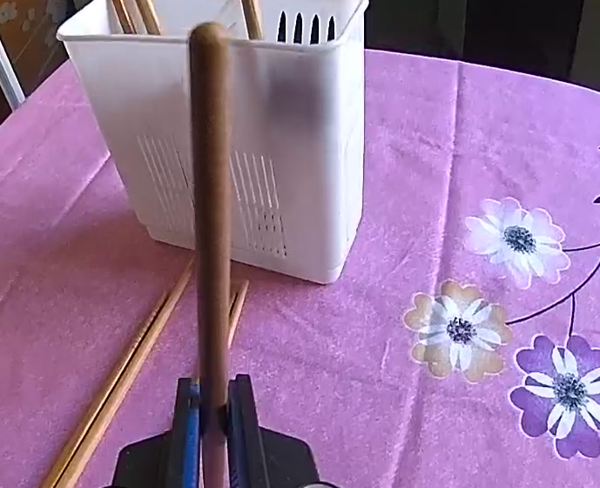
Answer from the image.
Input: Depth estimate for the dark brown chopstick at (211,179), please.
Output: Approximately 3.4 inches.
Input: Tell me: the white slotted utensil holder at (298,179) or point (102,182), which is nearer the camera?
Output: The white slotted utensil holder at (298,179).
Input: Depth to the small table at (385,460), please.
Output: Approximately 9.6 inches.
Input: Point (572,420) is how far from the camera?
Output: Approximately 9.8 inches.
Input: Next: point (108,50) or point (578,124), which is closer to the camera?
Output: Point (108,50).
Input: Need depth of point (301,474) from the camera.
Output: Approximately 3.4 inches.
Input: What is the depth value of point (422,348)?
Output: Approximately 11.2 inches.
